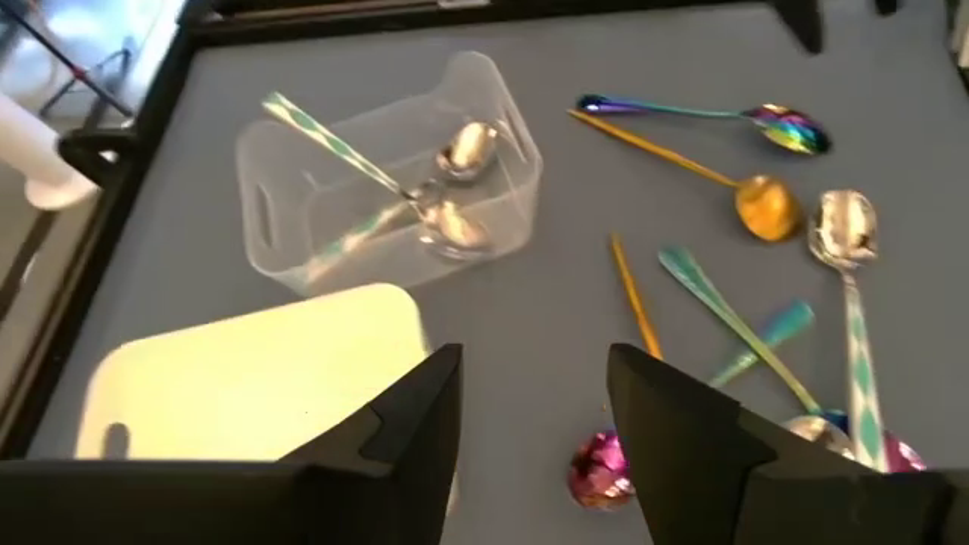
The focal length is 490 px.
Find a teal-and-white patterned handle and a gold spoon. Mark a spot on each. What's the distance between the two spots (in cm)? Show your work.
Teal-and-white patterned handle: pixel (277, 105), depth ≈ 36.8 cm
Gold spoon: pixel (765, 202), depth ≈ 35.7 cm
Difference in the image plane ≈ 36.9 cm
Depth difference = 36.8 - 35.7 = 1.1 cm
Straight-line distance = √(difference in the image plane² + depth difference²) = √(36.9² + 1.1²) = 36.9 cm
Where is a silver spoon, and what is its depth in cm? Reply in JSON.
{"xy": [842, 232], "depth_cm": 33.5}
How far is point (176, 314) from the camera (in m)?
0.387
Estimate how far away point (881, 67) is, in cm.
41.0
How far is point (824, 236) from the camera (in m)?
0.339
